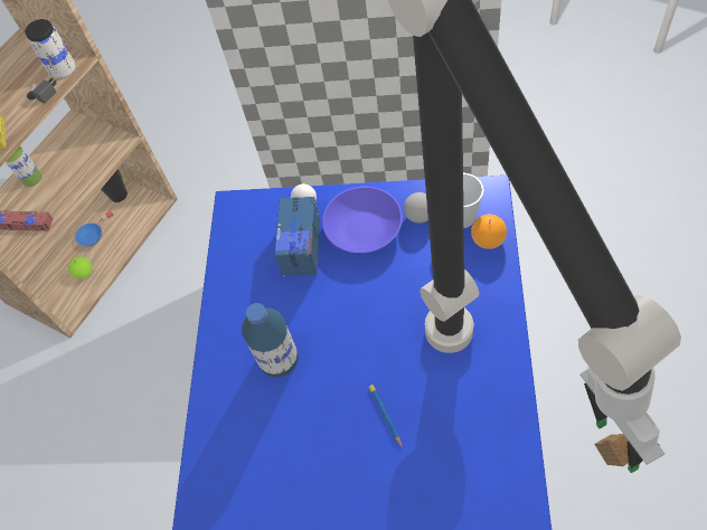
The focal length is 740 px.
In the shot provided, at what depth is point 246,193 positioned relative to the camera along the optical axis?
146.3cm

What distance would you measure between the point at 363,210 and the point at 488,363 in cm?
38.2

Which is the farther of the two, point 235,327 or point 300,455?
point 235,327

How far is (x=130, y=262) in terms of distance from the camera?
7.793 feet

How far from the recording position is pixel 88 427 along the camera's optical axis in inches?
82.77

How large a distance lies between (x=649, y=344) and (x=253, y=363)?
759 mm

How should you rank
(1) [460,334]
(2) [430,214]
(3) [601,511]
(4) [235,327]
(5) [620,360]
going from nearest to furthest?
(5) [620,360] < (2) [430,214] < (1) [460,334] < (4) [235,327] < (3) [601,511]

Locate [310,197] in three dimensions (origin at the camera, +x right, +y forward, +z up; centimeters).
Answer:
(-7.8, 135.0, 12.3)

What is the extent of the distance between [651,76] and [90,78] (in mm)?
1821

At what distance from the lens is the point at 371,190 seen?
1399mm

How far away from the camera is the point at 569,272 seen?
676 millimetres

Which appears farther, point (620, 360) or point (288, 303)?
point (288, 303)

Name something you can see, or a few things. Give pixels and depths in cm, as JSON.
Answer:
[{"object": "block", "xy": [613, 450], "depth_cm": 91.4}, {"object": "bottle", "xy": [270, 340], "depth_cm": 114.8}, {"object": "bowl", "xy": [363, 219], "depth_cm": 139.8}, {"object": "box", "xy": [298, 236], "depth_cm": 131.0}]

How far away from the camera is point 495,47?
0.668 meters

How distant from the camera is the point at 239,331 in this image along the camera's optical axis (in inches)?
51.56

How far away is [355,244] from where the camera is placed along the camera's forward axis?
1372 mm

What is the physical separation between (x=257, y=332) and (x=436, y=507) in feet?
1.244

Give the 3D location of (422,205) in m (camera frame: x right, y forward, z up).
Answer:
(0.124, 1.340, 0.108)
